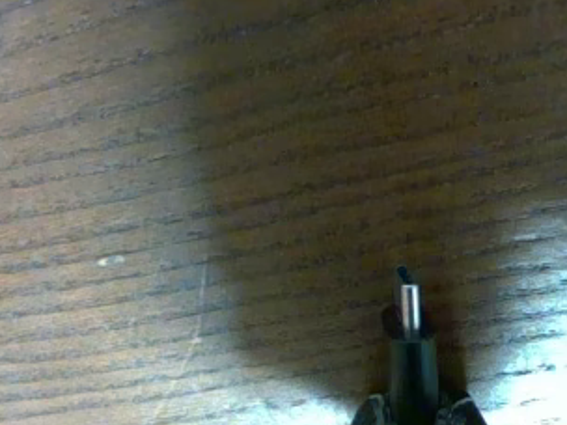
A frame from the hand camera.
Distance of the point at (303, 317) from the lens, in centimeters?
9 centimeters
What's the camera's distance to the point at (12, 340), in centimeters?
10 centimeters
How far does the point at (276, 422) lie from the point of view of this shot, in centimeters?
10 centimeters
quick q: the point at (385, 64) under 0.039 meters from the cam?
no
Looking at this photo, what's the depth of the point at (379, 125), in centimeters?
8 centimeters
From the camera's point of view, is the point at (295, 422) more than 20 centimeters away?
no
